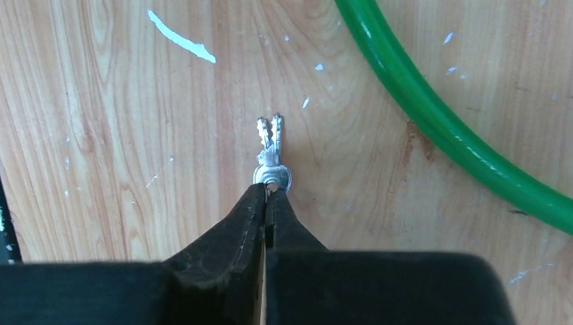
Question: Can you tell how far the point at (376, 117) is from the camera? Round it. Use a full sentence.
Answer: The camera's distance to the point at (376, 117) comes out to 14 centimetres.

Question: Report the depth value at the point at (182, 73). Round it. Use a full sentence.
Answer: The depth of the point at (182, 73) is 15 centimetres.

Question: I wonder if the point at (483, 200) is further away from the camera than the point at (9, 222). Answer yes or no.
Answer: no

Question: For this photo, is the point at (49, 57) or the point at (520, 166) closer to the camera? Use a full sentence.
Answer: Measured from the camera, the closer of the point at (49, 57) and the point at (520, 166) is the point at (520, 166).

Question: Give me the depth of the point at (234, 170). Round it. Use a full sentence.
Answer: Looking through the camera, the point at (234, 170) is about 16 centimetres away.

